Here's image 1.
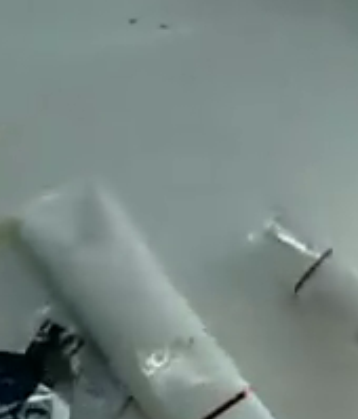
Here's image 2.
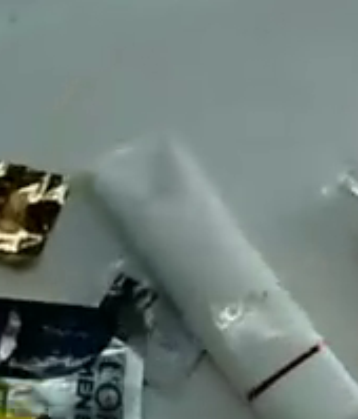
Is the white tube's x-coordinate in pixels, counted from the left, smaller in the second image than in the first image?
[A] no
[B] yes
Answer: A
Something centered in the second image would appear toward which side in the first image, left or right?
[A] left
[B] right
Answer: A
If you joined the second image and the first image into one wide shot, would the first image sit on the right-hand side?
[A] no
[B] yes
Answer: B
